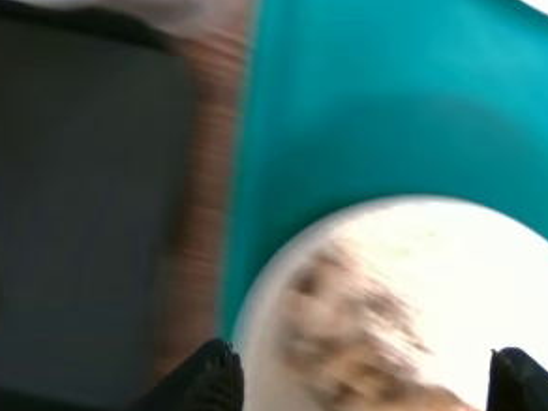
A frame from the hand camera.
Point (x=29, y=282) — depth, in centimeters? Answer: That's 26.4 cm.
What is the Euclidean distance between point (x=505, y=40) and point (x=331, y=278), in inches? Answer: That's roughly 4.2 in.
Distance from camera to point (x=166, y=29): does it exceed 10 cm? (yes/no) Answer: yes
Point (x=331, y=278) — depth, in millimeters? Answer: Its depth is about 221 mm.
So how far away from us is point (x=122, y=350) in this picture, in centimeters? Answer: Roughly 26.3 cm.
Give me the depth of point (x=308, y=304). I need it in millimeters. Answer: 222 mm or so.
